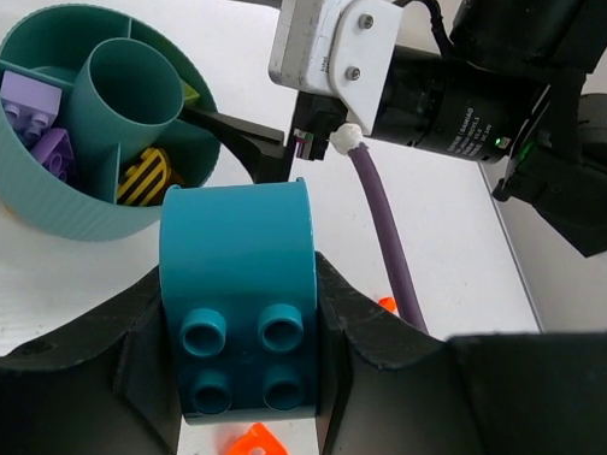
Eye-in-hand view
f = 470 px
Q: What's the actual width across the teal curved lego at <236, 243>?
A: 3.2 centimetres
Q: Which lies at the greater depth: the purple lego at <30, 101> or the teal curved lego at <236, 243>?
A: The purple lego
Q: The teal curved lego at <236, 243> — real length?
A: 5.5 centimetres
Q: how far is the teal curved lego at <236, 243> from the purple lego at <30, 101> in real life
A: 22.3 centimetres
